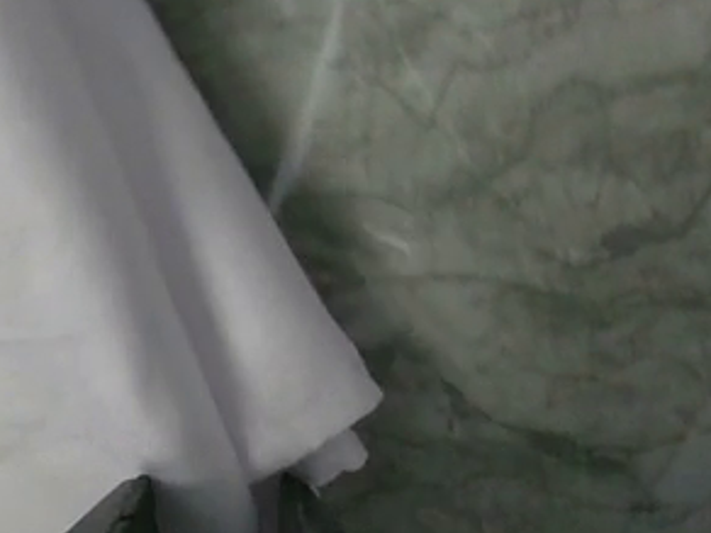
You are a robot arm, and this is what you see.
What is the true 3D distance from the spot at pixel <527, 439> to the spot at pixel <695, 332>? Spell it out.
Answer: three centimetres
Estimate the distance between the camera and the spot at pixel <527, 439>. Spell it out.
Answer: fourteen centimetres
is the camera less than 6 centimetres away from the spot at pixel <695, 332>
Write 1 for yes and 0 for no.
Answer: 0
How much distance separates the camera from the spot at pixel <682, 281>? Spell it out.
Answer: twelve centimetres
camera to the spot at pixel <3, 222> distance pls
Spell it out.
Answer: fourteen centimetres
